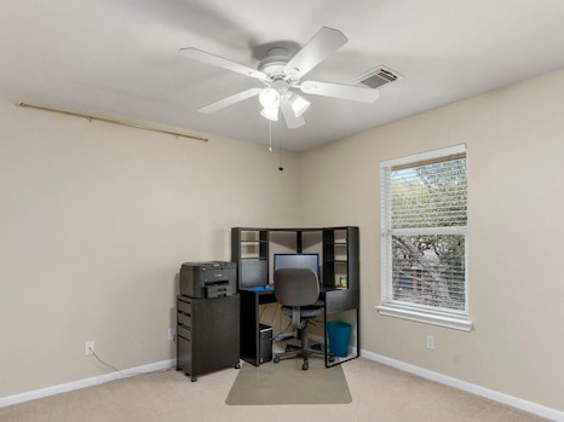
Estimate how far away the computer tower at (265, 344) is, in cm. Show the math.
Edge pixels: (266, 325), (265, 362)
Physical size ≈ 38.6 cm
Size in the image = √((266 - 265)² + (362 - 325)²) = 37 px
Focal length ≈ 370 px
Distance = focal length × physical size / size in the image = 370 × 38.6 / 37 = 386.0 cm
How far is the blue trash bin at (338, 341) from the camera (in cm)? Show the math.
Edge pixels: (339, 321), (339, 357)
Physical size ≈ 39.5 cm
Size in the image = 357 - 321 = 36 px
Distance = focal length × physical size / size in the image = 370 × 39.5 / 36 = 406.0 cm
